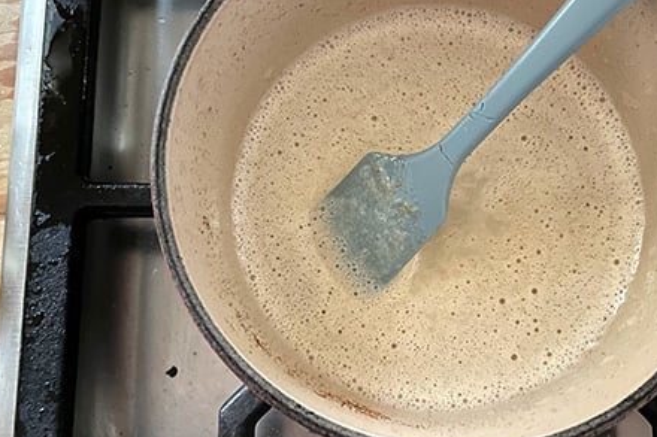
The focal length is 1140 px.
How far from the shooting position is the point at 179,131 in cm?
51

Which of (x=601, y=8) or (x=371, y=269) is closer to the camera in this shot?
(x=601, y=8)

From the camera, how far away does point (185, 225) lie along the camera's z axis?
1.69 ft

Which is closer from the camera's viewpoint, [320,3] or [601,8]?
[601,8]

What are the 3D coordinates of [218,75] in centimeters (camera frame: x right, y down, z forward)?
(-5, -7, 55)

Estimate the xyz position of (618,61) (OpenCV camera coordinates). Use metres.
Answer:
(0.15, -0.08, 0.58)

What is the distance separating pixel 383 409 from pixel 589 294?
126 millimetres

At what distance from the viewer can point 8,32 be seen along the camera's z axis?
643mm

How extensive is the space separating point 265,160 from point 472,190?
0.11m

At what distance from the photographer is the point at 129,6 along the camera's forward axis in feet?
2.18

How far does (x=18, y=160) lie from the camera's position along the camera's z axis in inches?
24.0

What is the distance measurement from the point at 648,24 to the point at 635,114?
7 cm

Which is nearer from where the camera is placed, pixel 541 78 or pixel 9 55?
pixel 541 78

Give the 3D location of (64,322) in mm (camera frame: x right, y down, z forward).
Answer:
(-131, 52, 580)

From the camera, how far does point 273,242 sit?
23.8 inches

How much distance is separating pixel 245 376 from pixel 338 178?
168 mm

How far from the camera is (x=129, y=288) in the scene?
63cm

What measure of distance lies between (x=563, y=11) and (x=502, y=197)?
141mm

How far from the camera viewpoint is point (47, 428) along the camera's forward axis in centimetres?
57

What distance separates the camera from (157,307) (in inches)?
24.9

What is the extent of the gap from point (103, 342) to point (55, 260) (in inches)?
2.5
